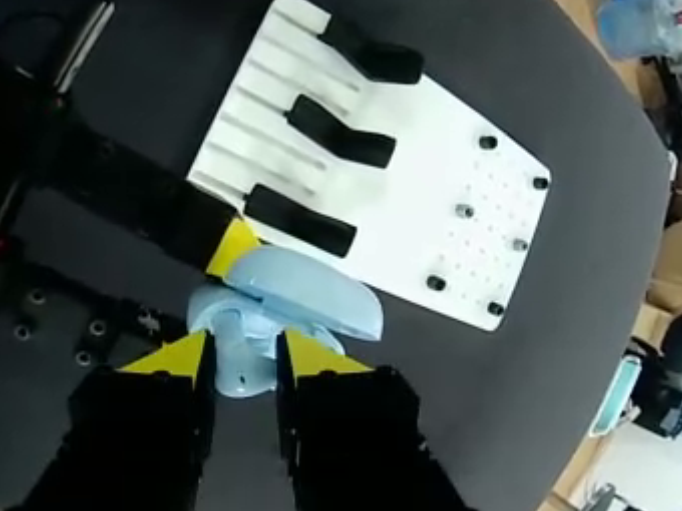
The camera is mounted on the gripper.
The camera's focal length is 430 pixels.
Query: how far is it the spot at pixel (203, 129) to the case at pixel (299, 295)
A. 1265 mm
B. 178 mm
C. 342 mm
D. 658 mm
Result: B. 178 mm
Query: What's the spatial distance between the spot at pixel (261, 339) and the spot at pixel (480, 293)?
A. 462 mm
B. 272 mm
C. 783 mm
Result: B. 272 mm
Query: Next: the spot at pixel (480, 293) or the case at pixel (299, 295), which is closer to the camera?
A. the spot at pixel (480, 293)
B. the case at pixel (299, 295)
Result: B. the case at pixel (299, 295)
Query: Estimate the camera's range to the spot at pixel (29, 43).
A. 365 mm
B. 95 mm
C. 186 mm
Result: C. 186 mm
